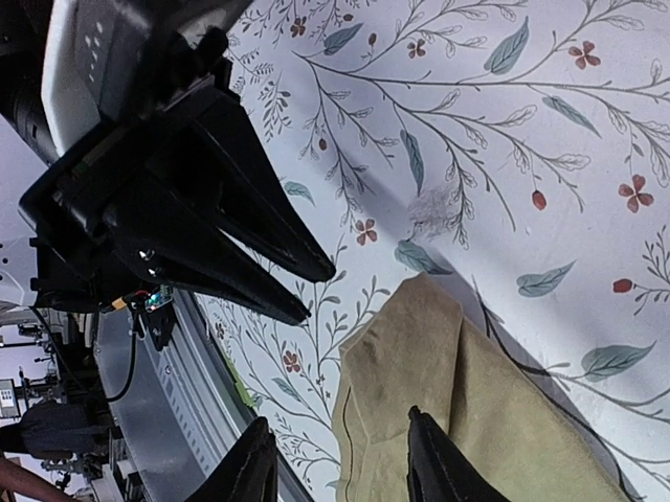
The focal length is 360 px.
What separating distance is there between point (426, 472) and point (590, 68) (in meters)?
0.159

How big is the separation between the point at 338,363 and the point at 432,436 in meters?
0.129

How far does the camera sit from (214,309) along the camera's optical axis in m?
0.295

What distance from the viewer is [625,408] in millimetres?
101

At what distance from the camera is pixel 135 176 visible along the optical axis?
0.102 metres

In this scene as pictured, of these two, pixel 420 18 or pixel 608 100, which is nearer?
pixel 608 100

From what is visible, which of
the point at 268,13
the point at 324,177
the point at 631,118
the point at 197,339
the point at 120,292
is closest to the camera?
the point at 631,118

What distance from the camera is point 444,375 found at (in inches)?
5.30

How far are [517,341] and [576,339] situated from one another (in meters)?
0.026

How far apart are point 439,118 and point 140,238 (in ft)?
0.456

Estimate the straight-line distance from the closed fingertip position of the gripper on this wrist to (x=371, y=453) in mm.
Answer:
107

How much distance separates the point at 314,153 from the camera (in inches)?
8.45

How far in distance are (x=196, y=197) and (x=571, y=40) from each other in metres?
0.176

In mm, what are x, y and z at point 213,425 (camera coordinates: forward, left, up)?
(309, 122, -174)

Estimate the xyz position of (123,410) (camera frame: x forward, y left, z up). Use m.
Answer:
(0.572, 0.424, -0.321)

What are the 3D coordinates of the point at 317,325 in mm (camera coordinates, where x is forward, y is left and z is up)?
(213, 12, -47)

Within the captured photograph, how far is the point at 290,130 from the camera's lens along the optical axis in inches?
9.05

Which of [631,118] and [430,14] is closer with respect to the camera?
[631,118]

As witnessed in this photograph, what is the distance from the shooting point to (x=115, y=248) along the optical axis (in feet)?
0.370

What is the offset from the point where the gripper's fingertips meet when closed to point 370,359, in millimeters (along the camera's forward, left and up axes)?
(47, -12, 7)

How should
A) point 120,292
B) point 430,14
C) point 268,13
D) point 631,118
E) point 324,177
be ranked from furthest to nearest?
point 120,292 > point 268,13 > point 324,177 > point 430,14 > point 631,118

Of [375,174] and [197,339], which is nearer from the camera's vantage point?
[375,174]

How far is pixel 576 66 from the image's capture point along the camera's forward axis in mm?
114

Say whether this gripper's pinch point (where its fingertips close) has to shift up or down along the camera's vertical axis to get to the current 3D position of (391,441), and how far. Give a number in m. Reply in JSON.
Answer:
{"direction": "down", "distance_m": 0.050}

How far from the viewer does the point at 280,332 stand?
9.32 inches

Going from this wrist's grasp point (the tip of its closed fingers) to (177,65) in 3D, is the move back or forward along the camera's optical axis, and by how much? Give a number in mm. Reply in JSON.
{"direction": "back", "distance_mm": 22}
